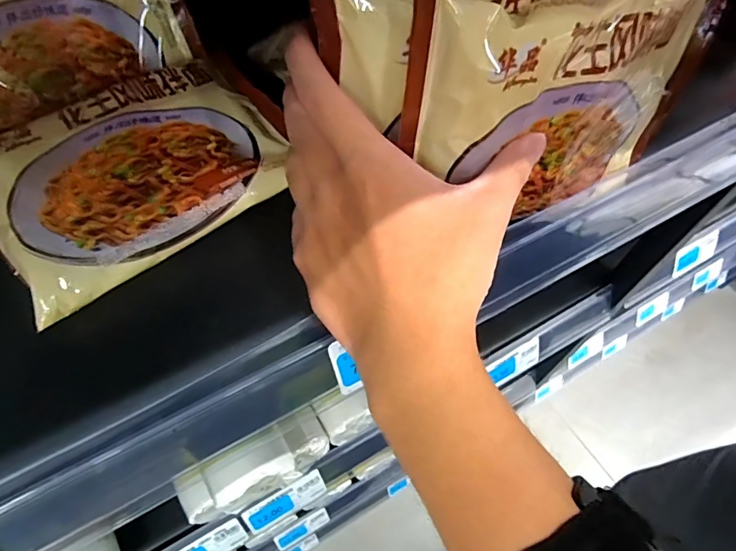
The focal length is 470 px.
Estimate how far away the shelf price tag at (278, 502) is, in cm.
45.1
